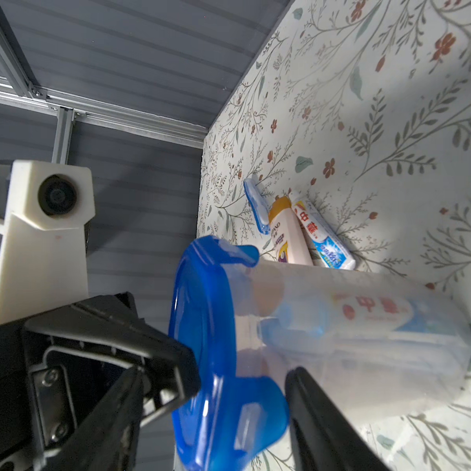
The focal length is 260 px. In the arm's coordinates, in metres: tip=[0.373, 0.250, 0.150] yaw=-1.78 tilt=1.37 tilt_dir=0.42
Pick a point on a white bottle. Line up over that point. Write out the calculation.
White bottle: at (287, 236)
Where the gripper would land: (263, 381)
Gap right in the picture ≈ -0.106 m (measured parallel to the ground, though from here the point appears right of the landing spot)
Gap up in the picture ≈ 0.117 m
Picture right, in the arm's axes = (cos(yaw), sin(yaw)) = (cos(-1.78), sin(-1.78)) = (-0.208, -0.978)
Picture up, in the arm's axes = (-sin(yaw), cos(yaw)) = (0.978, -0.208)
Move = gap right · picture right + gap up · picture up = -0.106 · (-0.208, -0.978) + 0.117 · (0.978, -0.208) = (0.136, 0.079) m
Goal = tip + move = (0.373, 0.250) + (0.136, 0.079) = (0.509, 0.329) m
Length of the move = √(0.136² + 0.079²) = 0.157 m
Lined up to begin with (within 0.02 m)? 0.157 ≥ 0.02, so no
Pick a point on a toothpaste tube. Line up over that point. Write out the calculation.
Toothpaste tube: at (322, 240)
Where the gripper would land: (263, 381)
Gap right in the picture ≈ -0.070 m (measured parallel to the ground, though from here the point appears right of the landing spot)
Gap up in the picture ≈ 0.101 m
Picture right, in the arm's axes = (cos(yaw), sin(yaw)) = (cos(-1.78), sin(-1.78)) = (-0.208, -0.978)
Picture up, in the arm's axes = (-sin(yaw), cos(yaw)) = (0.978, -0.208)
Move = gap right · picture right + gap up · picture up = -0.070 · (-0.208, -0.978) + 0.101 · (0.978, -0.208) = (0.113, 0.047) m
Goal = tip + move = (0.373, 0.250) + (0.113, 0.047) = (0.486, 0.297) m
Length of the move = √(0.113² + 0.047²) = 0.122 m
Lined up to begin with (within 0.02 m)? 0.122 ≥ 0.02, so no
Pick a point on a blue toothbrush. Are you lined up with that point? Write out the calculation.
Blue toothbrush: at (254, 204)
Where the gripper would land: (263, 381)
Gap right in the picture ≈ -0.179 m
Gap up in the picture ≈ 0.196 m
Picture right, in the arm's axes = (cos(yaw), sin(yaw)) = (cos(-1.78), sin(-1.78)) = (-0.208, -0.978)
Picture up, in the arm's axes = (-sin(yaw), cos(yaw)) = (0.978, -0.208)
Move = gap right · picture right + gap up · picture up = -0.179 · (-0.208, -0.978) + 0.196 · (0.978, -0.208) = (0.229, 0.134) m
Goal = tip + move = (0.373, 0.250) + (0.229, 0.134) = (0.602, 0.384) m
Length of the move = √(0.229² + 0.134²) = 0.265 m
Lined up (within 0.02 m)? 0.265 ≥ 0.02, so no
